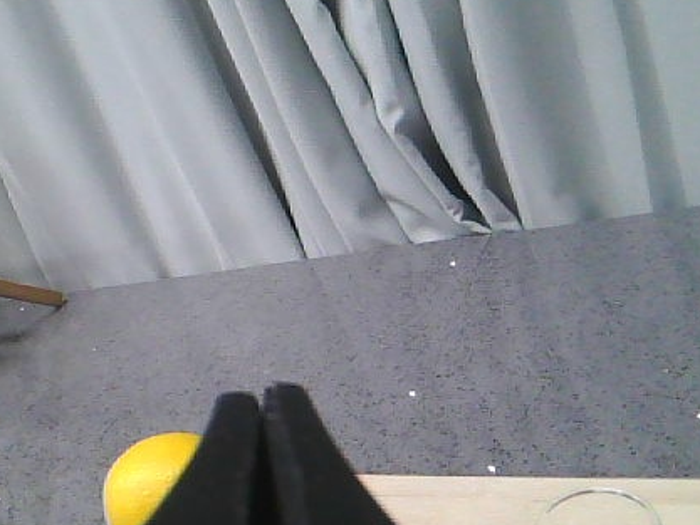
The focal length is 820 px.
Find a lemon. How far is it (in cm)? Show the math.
Pixel: (150, 468)
Opposite edges: (108, 522), (176, 431)
Size in the image = sqrt((176 - 108)^2 + (522 - 431)^2) = 114 px
Actual size: about 6.6 cm
Distance from the camera = focal length * actual size / size in the image = 820 * 6.6 / 114 = 47.5 cm
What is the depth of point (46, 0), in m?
0.873
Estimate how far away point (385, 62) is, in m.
0.694
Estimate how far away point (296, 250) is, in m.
0.873
